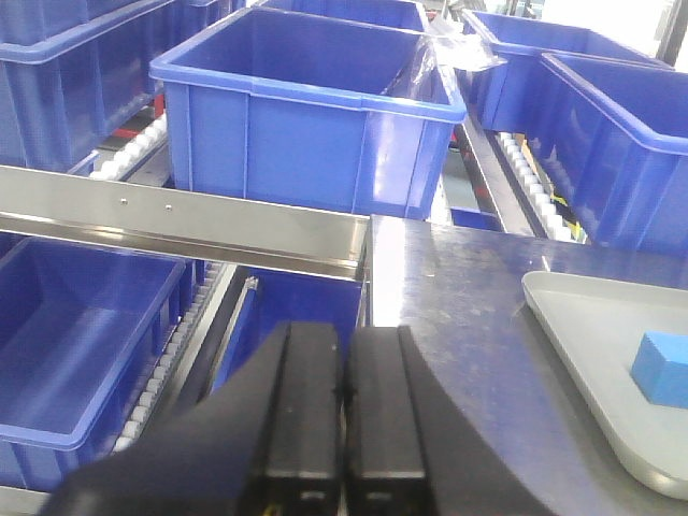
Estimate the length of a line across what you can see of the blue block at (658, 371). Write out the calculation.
Physical size ≈ 4.9 cm
Edge pixels: (658, 331), (658, 404)
Apparent size = 404 - 331 = 73 px
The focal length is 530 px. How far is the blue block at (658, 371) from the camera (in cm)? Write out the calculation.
Depth = focal length × physical size / apparent size = 530 × 4.9 / 73 = 35.6 cm
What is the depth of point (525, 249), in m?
0.593
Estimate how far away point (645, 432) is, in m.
0.335
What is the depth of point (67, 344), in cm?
111.5
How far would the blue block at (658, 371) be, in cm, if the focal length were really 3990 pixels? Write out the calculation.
Depth = focal length × physical size / apparent size = 3990 × 4.9 / 73 = 267.8 cm
